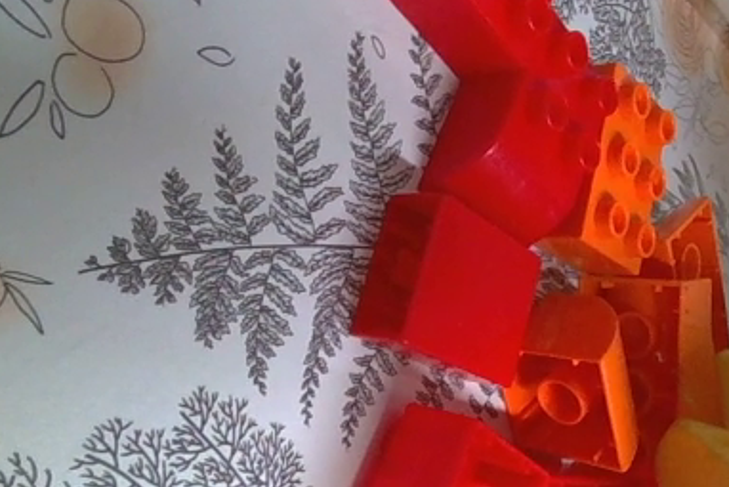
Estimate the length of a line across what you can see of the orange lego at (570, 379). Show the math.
Real span ~ 4.2 cm
Endpoints: (570, 295), (570, 459)
Span in the image = 459 - 295 = 164 px
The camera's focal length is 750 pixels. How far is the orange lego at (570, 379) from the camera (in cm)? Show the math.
Distance from the camera = focal length * real span / span in the image = 750 * 4.2 / 164 = 19.2 cm
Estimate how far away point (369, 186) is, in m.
0.155
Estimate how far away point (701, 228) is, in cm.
22.7
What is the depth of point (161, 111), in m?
0.121
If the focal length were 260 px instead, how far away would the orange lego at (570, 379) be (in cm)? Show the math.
Distance from the camera = focal length * real span / span in the image = 260 * 4.2 / 164 = 6.7 cm
